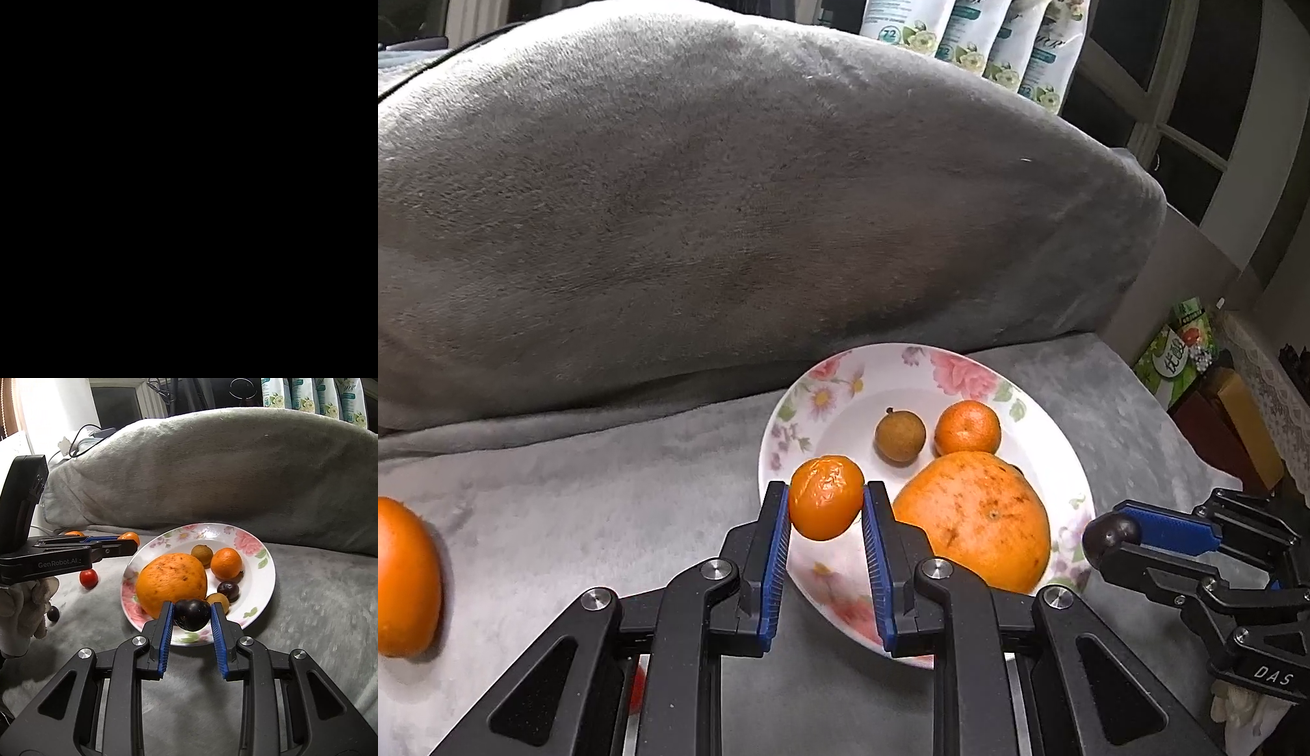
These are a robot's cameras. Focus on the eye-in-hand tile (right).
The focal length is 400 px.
<question>how far away is the point at (1017,317) from the small wrinkled mandarin at (825,496)
Measure in cm.</question>
<answer>around 25.2 cm</answer>
<question>distance the point at (580,401) and the point at (870,596)
Measure in cm.</question>
<answer>around 17.3 cm</answer>
<question>Is the point at (971,587) more than 14 cm from where the picture was taken?</question>
<answer>no</answer>
